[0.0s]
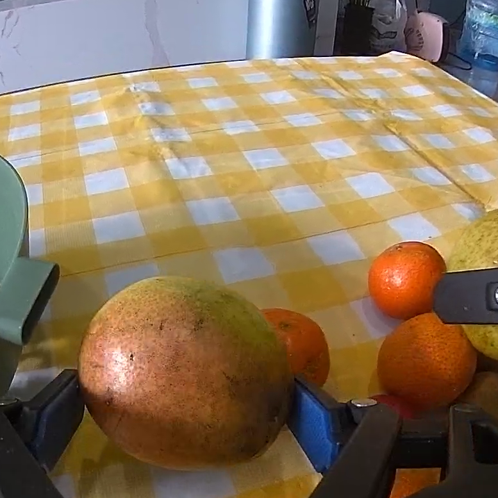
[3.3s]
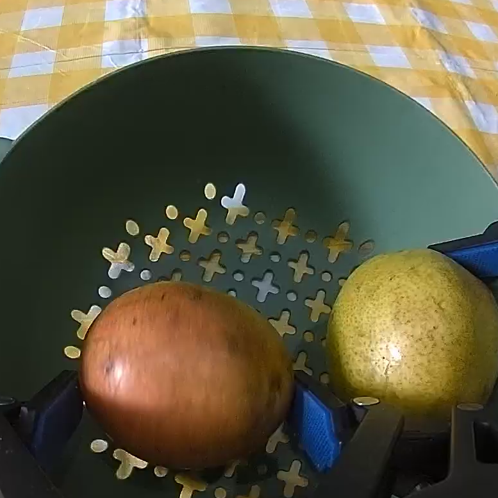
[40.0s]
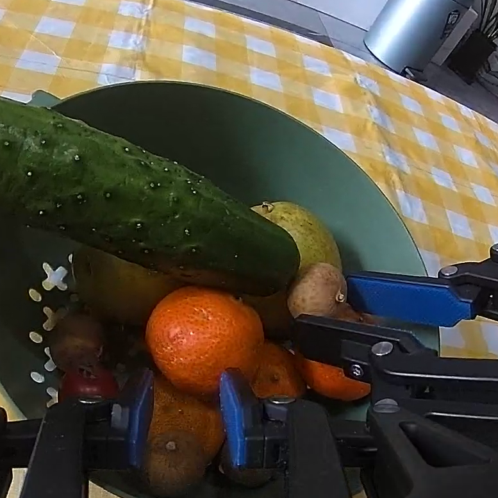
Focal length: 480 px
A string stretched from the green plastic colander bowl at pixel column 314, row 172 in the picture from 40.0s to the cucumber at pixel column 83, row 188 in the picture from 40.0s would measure 0.144 metres.
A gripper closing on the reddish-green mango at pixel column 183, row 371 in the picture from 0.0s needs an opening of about 0.062 metres.
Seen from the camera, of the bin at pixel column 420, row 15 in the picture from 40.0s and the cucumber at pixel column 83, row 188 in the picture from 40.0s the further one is the bin.
